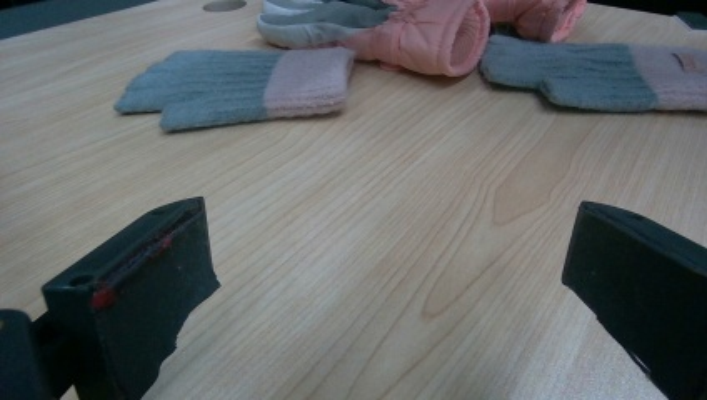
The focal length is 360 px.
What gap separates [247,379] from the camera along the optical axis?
0.118m

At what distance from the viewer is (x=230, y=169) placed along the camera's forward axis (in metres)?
0.198

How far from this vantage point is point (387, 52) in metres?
0.264

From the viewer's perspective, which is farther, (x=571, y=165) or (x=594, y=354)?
(x=571, y=165)

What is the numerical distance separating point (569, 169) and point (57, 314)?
21.4 centimetres

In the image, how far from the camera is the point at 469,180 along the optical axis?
0.187 m

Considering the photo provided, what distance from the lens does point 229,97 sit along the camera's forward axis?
233mm

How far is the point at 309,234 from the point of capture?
16.3 cm

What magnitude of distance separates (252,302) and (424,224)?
8.1 centimetres

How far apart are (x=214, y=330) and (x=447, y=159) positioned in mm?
143

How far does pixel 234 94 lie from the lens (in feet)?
0.774

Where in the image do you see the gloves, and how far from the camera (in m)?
(242, 85), 0.241 m

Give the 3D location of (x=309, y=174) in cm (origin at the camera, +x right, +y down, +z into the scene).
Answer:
(-2.4, -1.4, 19.3)

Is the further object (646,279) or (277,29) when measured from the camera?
(277,29)

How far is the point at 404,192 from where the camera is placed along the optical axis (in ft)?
0.596

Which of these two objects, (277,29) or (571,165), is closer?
(571,165)

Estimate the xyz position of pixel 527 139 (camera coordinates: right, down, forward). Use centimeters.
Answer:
(10.3, -3.6, 21.3)

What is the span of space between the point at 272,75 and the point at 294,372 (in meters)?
0.194
